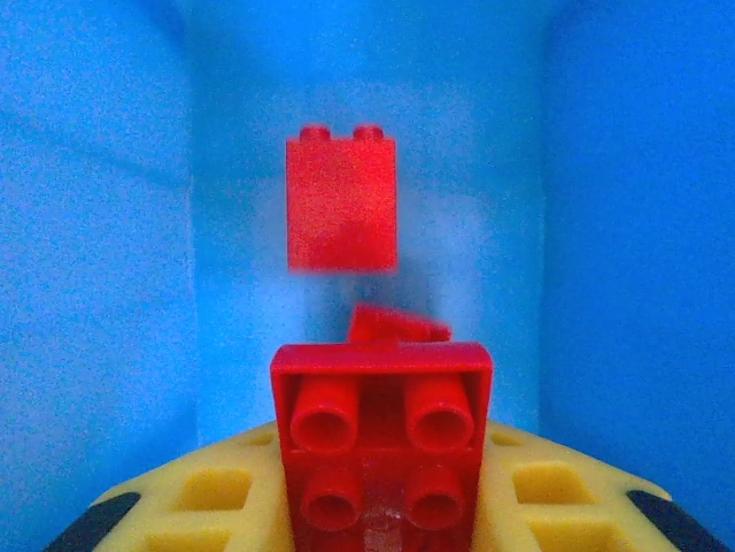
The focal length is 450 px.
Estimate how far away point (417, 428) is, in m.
0.063
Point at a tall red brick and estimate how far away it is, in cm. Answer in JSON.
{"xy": [342, 198], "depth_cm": 13.2}
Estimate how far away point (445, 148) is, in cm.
16.0
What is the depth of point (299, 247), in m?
0.132
